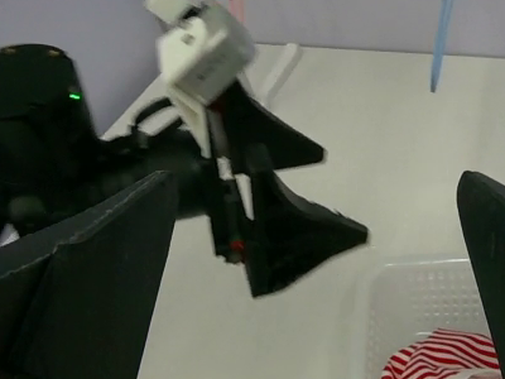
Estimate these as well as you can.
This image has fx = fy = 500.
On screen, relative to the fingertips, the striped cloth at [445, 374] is lower.
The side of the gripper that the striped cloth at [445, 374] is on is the right.
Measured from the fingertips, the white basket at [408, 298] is 0.426 m away.
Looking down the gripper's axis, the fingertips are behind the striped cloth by 0.019 m.
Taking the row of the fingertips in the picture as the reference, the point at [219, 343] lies below it.
